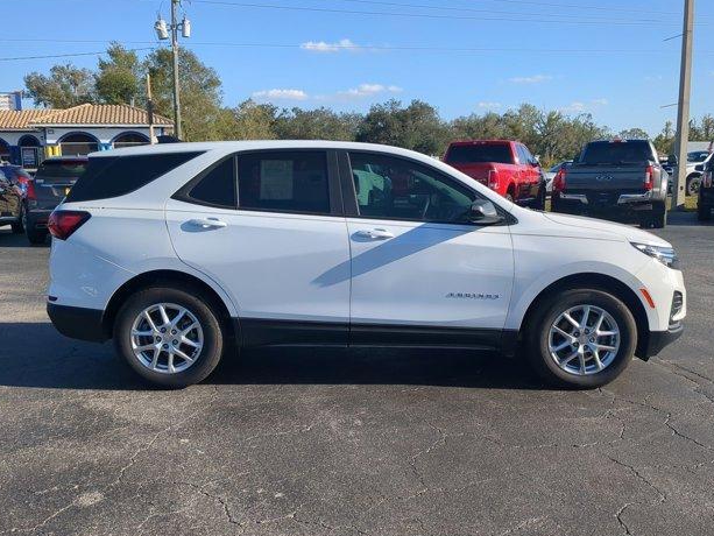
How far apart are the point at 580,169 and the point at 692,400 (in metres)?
10.4

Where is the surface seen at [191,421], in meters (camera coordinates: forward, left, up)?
(4.82, 1.09, -1.01)

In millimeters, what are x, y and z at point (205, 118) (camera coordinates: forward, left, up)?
(57810, 11920, 11782)

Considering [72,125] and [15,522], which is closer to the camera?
[15,522]

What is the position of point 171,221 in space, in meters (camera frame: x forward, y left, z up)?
(5.29, 1.34, 0.33)

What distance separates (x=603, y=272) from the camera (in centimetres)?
529

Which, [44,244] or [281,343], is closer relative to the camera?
[281,343]

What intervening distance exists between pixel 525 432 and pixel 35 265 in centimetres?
943

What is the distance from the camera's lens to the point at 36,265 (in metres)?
11.7

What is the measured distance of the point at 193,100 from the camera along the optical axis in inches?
2253

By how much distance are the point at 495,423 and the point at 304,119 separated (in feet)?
214

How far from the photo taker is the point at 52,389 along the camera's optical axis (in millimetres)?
5462

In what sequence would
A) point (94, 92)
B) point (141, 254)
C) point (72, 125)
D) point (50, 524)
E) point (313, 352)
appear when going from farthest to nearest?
point (94, 92)
point (72, 125)
point (313, 352)
point (141, 254)
point (50, 524)

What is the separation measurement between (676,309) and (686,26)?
66.5 feet

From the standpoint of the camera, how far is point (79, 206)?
5393mm

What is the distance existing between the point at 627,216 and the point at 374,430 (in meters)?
11.7

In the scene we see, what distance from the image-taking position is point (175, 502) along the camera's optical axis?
12.2ft

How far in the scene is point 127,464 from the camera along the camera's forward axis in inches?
164

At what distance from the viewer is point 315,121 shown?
65.1 meters

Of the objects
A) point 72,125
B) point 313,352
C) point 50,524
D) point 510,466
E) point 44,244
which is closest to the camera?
point 50,524

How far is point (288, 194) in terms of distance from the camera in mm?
5420

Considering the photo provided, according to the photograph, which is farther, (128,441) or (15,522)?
(128,441)

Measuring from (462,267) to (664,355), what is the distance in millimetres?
2440
